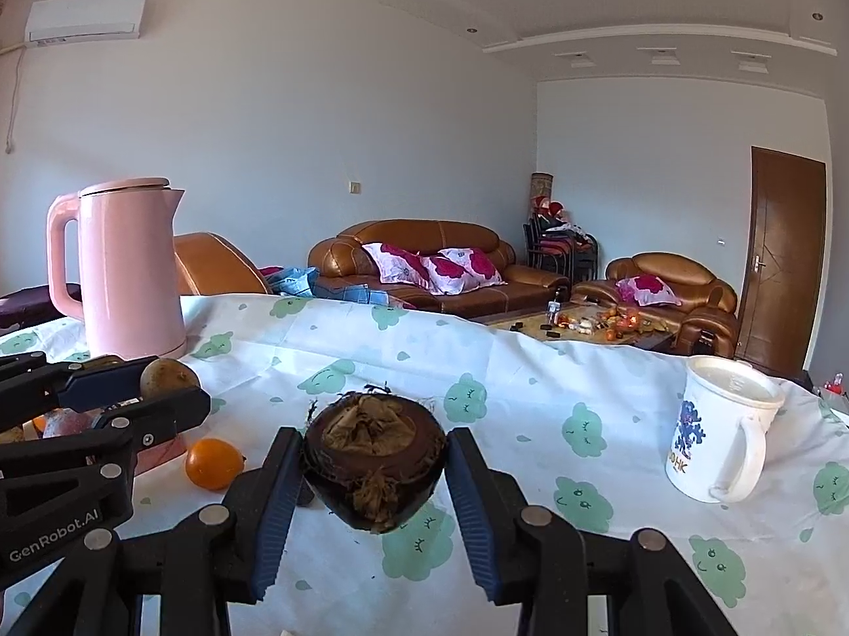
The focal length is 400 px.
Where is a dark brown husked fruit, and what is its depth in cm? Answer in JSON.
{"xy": [375, 451], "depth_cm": 10.5}
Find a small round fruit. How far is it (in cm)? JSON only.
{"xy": [215, 463], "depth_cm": 24.2}
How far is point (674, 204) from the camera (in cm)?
300.4
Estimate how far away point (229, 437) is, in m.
0.311
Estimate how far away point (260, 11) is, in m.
2.107
